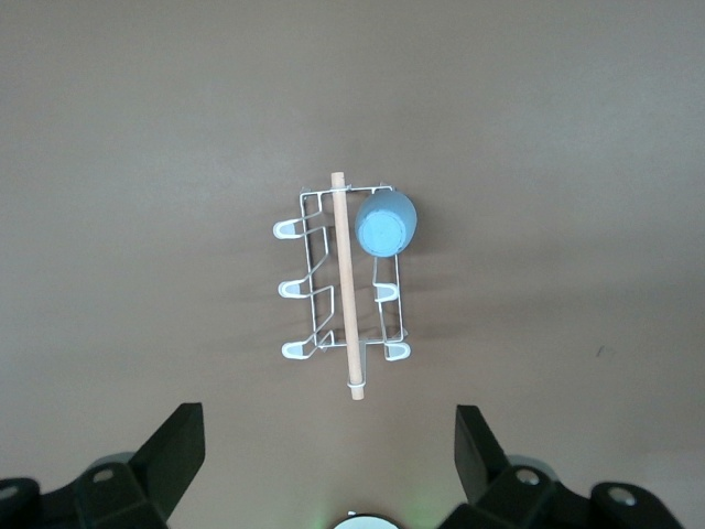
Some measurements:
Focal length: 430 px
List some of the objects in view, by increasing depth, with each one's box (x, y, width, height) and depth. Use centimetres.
- blue plastic cup: [356, 190, 61, 68]; 45.7 cm
- white wire cup rack: [273, 173, 138, 227]; 62.3 cm

